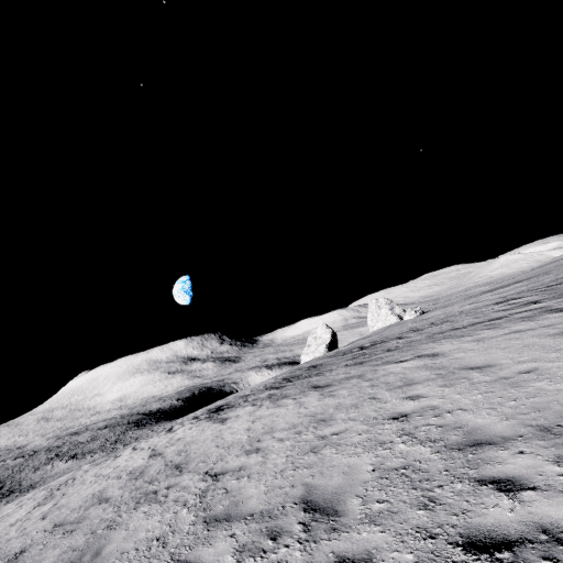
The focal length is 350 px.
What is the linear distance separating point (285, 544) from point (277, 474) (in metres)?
2.30

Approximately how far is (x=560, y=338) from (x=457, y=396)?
3.59m

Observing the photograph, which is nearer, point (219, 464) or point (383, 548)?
point (383, 548)

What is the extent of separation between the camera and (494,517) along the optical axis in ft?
11.8

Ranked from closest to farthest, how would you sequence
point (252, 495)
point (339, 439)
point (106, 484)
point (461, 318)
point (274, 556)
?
point (274, 556)
point (252, 495)
point (339, 439)
point (106, 484)
point (461, 318)

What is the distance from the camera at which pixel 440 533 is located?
3.61 metres

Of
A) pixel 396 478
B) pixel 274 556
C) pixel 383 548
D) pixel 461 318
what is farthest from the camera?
pixel 461 318

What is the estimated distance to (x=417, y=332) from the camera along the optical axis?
62.2ft

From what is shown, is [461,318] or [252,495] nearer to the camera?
[252,495]

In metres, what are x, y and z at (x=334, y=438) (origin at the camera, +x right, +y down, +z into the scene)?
(1.14, 3.42, 7.42)

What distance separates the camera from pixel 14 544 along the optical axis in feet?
25.2

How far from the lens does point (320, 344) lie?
5712cm

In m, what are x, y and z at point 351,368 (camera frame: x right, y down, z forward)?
(2.93, 3.82, 14.78)

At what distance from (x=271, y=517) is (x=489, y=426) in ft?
12.1

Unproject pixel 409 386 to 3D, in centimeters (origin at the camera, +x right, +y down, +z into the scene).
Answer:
(332, 281, 912)

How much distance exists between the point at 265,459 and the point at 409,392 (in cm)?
387

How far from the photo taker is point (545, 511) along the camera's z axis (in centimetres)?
344

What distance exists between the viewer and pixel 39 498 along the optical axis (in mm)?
13198

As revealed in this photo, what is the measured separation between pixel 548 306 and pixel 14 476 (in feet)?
339

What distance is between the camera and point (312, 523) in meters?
4.54

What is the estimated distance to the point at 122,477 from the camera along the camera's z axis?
34.6ft

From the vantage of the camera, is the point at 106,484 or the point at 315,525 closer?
the point at 315,525

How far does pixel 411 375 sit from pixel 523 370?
3.06 m
